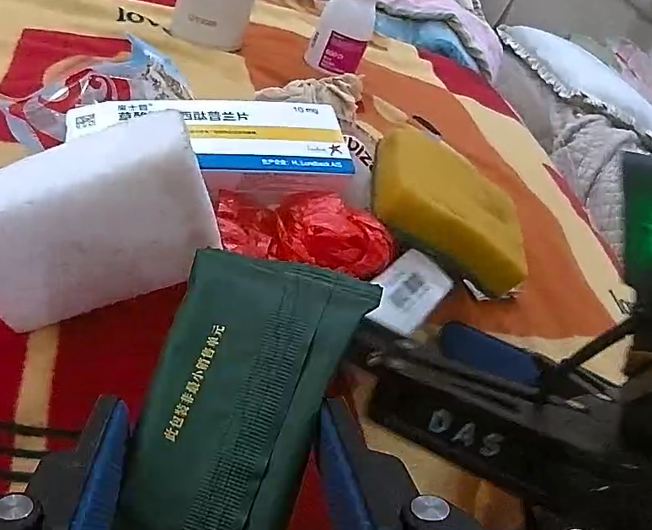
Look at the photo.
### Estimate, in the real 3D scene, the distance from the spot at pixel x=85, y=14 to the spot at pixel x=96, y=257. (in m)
0.319 m

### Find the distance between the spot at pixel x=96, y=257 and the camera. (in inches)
6.1 in

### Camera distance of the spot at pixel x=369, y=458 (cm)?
9.5 cm

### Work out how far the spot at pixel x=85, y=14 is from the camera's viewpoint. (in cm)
36.4 cm

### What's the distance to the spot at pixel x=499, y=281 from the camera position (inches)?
10.9 in

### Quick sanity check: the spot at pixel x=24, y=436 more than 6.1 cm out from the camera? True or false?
true

